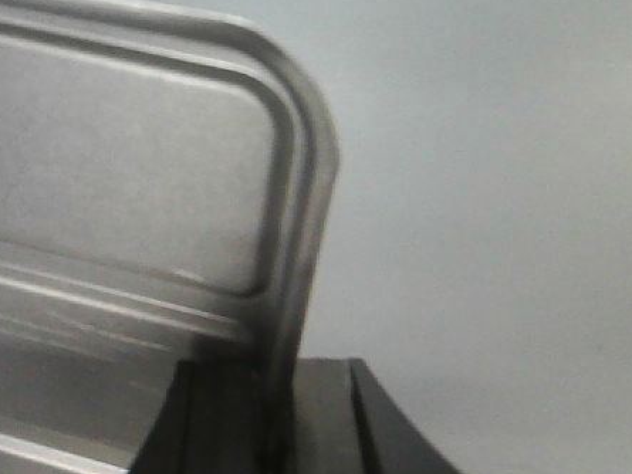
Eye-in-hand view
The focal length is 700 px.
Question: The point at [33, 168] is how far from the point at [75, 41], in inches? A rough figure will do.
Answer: Around 1 in.

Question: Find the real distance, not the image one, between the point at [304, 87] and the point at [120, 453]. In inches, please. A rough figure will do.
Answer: Around 3 in.

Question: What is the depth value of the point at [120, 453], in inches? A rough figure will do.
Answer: Around 5 in.

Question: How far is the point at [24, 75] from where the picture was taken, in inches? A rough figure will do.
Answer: Around 4 in.

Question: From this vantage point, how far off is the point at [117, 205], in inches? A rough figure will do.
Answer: Around 4 in.

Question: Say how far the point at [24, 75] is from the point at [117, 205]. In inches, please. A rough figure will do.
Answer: Around 1 in.

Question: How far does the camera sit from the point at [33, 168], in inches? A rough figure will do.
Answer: Around 4 in.

